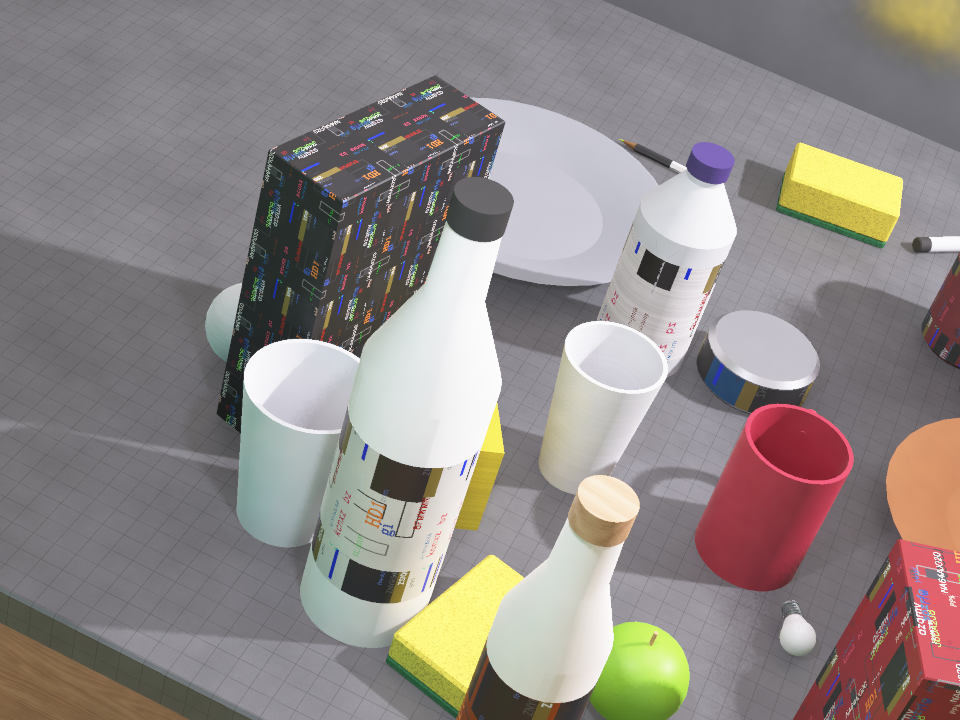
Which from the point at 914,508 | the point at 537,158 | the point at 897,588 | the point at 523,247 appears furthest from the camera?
the point at 537,158

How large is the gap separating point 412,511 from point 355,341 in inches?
7.04

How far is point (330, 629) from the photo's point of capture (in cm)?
100.7

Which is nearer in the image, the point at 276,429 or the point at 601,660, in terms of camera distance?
the point at 601,660

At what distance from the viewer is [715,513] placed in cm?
111.4

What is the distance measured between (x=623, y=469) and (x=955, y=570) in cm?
30.9

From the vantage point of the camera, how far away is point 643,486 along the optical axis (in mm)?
1171

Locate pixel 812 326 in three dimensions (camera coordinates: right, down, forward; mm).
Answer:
(258, -26, 1355)

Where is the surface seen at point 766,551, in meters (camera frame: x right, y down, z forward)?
(0.180, 0.121, 1.098)

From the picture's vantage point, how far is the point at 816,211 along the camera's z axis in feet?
4.77

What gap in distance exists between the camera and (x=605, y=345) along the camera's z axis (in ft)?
3.72

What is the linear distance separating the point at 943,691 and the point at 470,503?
33.6 centimetres

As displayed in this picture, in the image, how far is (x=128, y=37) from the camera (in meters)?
1.43

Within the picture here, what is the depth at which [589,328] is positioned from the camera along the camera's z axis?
112.1 cm

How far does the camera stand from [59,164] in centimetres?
127.9

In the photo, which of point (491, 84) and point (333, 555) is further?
point (491, 84)

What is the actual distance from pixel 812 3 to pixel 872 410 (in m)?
0.47

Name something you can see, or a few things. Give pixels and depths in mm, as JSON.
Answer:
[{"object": "cup", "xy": [286, 451], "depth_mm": 988}, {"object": "sponge", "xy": [840, 195], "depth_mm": 1442}]
